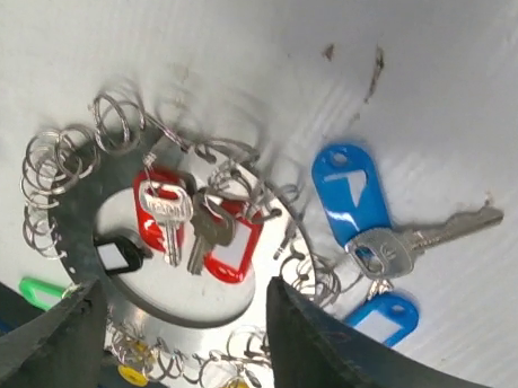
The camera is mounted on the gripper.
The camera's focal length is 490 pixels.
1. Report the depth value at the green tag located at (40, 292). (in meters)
0.309 meters.
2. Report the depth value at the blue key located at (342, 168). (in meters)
0.173 meters.
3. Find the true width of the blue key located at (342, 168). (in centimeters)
2.1 centimeters.
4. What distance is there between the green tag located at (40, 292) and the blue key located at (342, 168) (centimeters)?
21.1 centimeters.
